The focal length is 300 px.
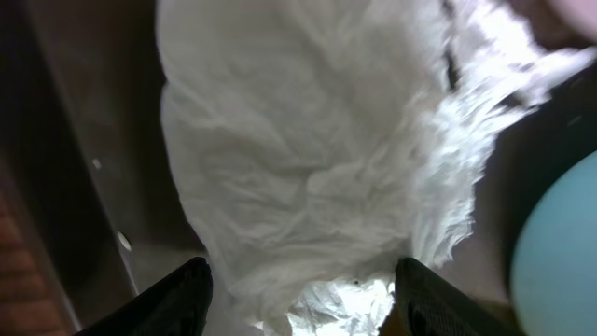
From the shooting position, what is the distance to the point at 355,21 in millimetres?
87

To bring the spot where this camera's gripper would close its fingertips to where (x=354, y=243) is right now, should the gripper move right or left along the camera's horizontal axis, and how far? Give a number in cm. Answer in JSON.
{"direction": "right", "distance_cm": 1.8}

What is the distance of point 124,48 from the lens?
91 millimetres

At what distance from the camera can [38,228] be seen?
99 millimetres

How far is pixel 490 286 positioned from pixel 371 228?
0.064 meters

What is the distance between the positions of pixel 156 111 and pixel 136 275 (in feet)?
0.191

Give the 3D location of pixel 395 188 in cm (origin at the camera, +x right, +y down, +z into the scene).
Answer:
(3.1, 0.6, 9.7)

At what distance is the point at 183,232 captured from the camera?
0.104 m

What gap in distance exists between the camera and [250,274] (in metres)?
0.100

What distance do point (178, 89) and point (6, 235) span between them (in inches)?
3.03

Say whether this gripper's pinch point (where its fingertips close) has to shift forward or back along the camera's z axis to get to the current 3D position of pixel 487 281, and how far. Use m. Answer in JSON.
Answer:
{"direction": "forward", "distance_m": 0.024}

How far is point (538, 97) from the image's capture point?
102 mm

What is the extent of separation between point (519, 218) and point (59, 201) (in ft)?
0.536

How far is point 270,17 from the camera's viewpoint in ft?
0.278

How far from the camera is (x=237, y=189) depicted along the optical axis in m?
0.095

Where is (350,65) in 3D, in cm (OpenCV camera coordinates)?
(1.5, -3.0, 9.0)

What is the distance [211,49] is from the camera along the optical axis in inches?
3.41

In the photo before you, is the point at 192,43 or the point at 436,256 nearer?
the point at 192,43

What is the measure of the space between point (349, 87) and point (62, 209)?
10.1cm

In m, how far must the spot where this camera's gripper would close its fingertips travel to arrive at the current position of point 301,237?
0.012

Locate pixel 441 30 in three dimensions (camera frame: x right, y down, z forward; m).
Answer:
(0.043, -0.042, 0.091)

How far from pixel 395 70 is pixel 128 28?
0.081 meters

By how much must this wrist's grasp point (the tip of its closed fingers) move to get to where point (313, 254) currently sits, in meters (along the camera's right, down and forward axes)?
(0.005, -0.006, 0.002)
